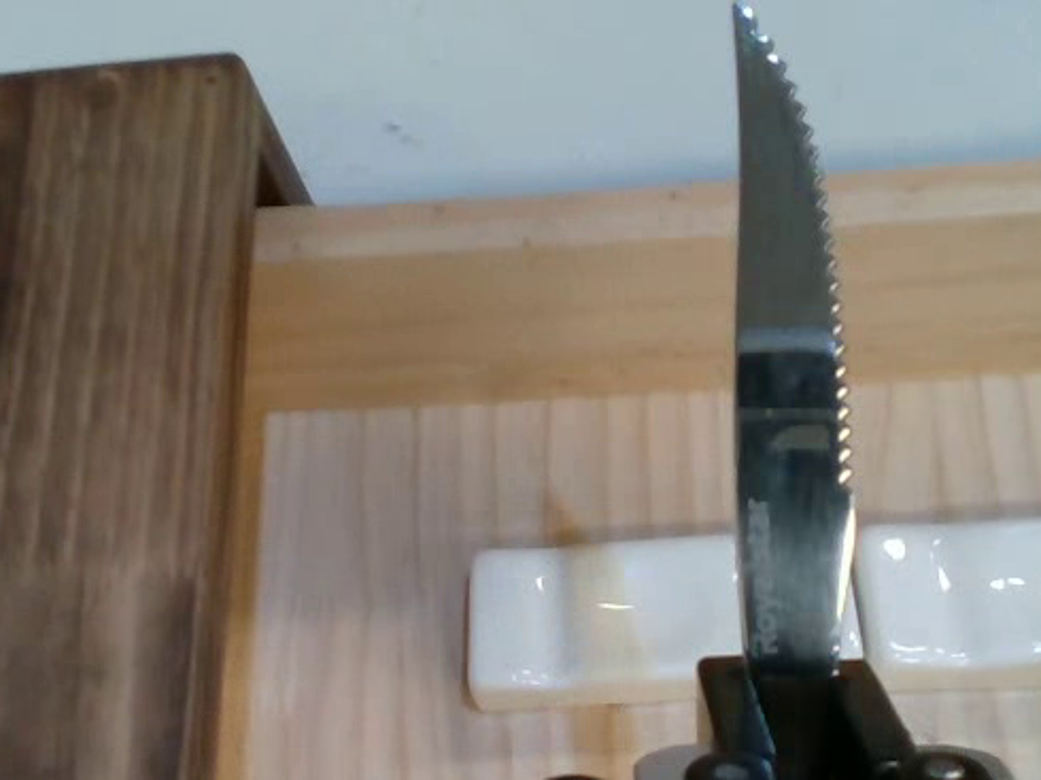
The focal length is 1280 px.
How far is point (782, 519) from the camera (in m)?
0.170
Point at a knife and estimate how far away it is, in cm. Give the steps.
Pixel: (795, 500)
Edges: (735, 410), (845, 408)
Size in the image = √((845 − 735)² + (410 − 408)²) = 110 px
Actual size ≈ 1.4 cm
Distance = focal length × actual size / size in the image = 1280 × 1.4 / 110 = 16.3 cm
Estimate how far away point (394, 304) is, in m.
0.335
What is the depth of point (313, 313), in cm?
33.8
